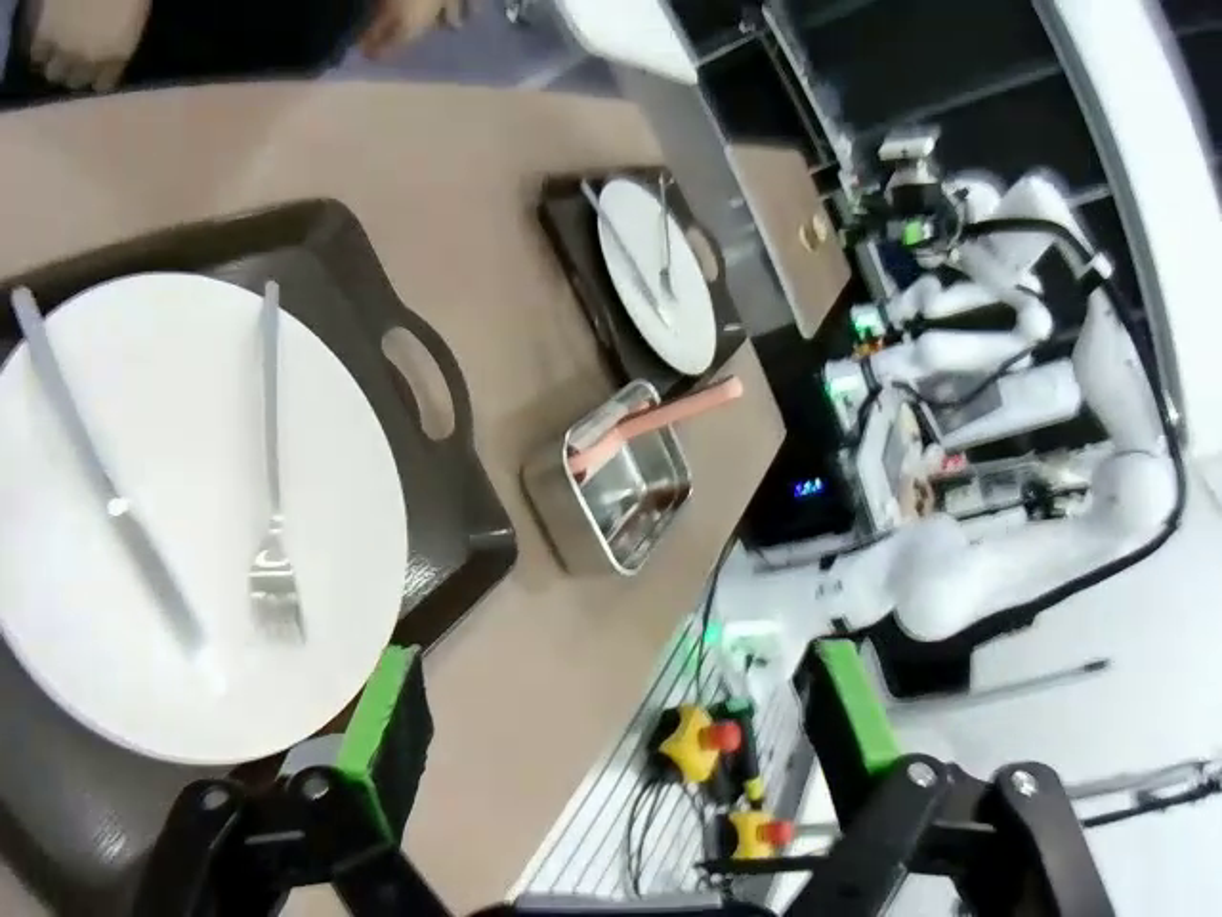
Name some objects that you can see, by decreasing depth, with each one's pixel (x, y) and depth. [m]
white plate: [686, 341]; 0.850 m
dark brown tray: [566, 216]; 0.711 m
square metal container: [613, 520]; 0.645 m
pink spatula: [585, 463]; 0.543 m
dark brown tray: [463, 541]; 0.484 m
silver fork: [272, 577]; 0.346 m
white plate: [163, 371]; 0.308 m

